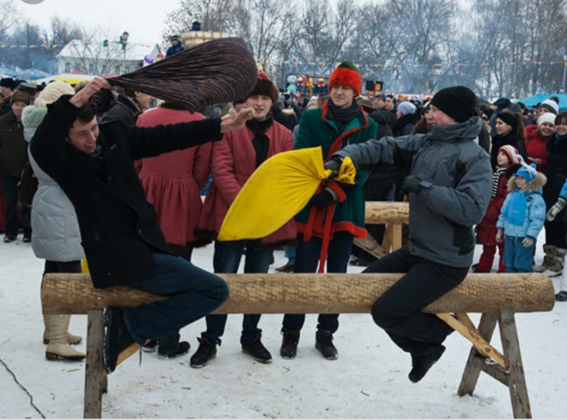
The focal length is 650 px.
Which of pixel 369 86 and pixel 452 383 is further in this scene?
pixel 369 86

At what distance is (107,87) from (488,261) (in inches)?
227

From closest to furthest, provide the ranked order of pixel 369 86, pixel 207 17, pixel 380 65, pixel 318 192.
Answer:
pixel 318 192
pixel 369 86
pixel 207 17
pixel 380 65

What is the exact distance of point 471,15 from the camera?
52.2 metres

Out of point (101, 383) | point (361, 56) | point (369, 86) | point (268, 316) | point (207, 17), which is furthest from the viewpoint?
point (361, 56)

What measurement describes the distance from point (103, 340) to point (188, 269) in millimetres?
636

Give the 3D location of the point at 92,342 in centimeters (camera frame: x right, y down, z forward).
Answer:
(-106, 74, 359)

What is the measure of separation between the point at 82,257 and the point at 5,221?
184 inches

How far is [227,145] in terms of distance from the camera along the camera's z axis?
4.73 meters

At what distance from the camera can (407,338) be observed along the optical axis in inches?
159

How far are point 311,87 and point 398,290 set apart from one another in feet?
43.1

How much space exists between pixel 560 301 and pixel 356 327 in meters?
2.46

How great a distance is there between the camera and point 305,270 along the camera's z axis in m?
4.91

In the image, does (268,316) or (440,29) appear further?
(440,29)

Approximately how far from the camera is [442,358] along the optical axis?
5031 millimetres

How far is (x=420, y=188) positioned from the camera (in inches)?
145

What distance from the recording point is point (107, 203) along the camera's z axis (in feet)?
11.0

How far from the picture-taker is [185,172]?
15.4ft

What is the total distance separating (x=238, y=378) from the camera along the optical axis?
4527 millimetres

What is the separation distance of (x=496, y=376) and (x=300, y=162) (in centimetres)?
184

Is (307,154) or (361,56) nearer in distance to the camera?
(307,154)

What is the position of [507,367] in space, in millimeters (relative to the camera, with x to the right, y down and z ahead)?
(1360, 953, 3920)

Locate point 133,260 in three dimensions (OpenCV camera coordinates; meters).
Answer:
(-0.79, 0.27, 3.41)
